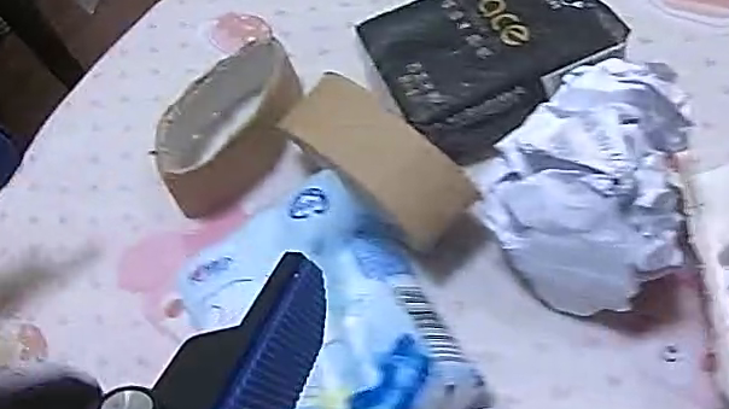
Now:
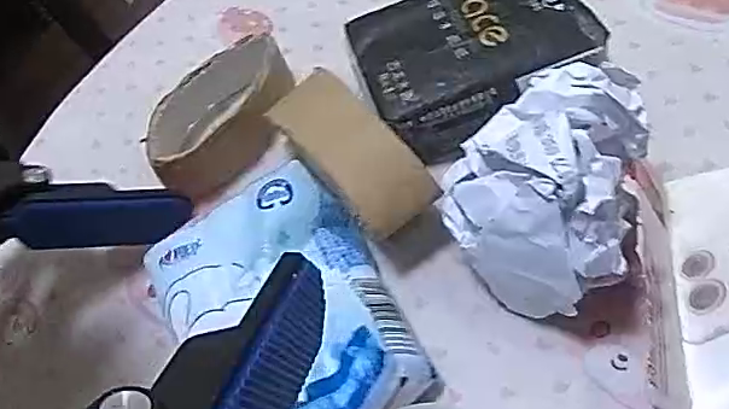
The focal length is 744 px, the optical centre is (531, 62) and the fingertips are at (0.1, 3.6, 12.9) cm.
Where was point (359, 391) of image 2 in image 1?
[403, 401]
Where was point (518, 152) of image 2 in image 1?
[567, 149]
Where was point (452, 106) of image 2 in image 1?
[479, 107]
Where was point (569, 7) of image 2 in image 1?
[587, 5]
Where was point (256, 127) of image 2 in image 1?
[269, 135]
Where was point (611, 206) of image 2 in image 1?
[665, 199]
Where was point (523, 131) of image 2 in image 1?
[569, 129]
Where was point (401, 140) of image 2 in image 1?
[430, 142]
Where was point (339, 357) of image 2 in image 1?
[382, 367]
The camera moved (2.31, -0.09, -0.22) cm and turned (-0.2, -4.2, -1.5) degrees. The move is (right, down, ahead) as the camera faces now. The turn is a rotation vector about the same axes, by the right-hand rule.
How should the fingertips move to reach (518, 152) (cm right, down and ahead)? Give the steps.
Same point in image 1: (567, 149)
Lens distortion: small
Without the rotation = (567, 149) rotated by (0.2, 4.2, 1.5) degrees = (620, 149)
Shift in x = 620 - 518 = 102 px
Pixels from centre = 620 - 531 = 89 px
Depth = (focal length · move right - pixels from centre · move ahead) / shift = (744 · 2.31 - 89 · (-0.22)) / 102 = (1718.64 - (-19.58)) / 102 = 1738.22 / 102 = 17.0 cm
Right of the camera = (x - centre x) · depth / focal length = (518 - 531) · 17.0 / 744 = -0.3 cm
Down from the camera = (y - centre y) · depth / focal length = (152 - 62) · 17.0 / 744 = 2.1 cm
Offset = (right, down, depth) - fingertips = (-0.3, 2.1, 17.0) - (0.1, 3.6, 12.9) = (-0.4, -1.5, 4.1) cm
Between the fingers? no
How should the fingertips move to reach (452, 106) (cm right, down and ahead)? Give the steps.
Same point in image 1: (479, 107)
Lens distortion: small
Without the rotation = (479, 107) rotated by (0.2, 4.2, 1.5) degrees = (532, 104)
Shift in x = 532 - 452 = 80 px
Pixels from centre = 532 - 531 = 1 px
Depth = (focal length · move right - pixels from centre · move ahead) / shift = (744 · 2.31 - 1 · (-0.22)) / 80 = (1718.64 - (-0.22)) / 80 = 1718.86 / 80 = 21.5 cm
Right of the camera = (x - centre x) · depth / focal length = (452 - 531) · 21.5 / 744 = -2.3 cm
Down from the camera = (y - centre y) · depth / focal length = (106 - 62) · 21.5 / 744 = 1.3 cm
Offset = (right, down, depth) - fingertips = (-2.3, 1.3, 21.5) - (0.1, 3.6, 12.9) = (-2.4, -2.3, 8.6) cm
Between the fingers? no
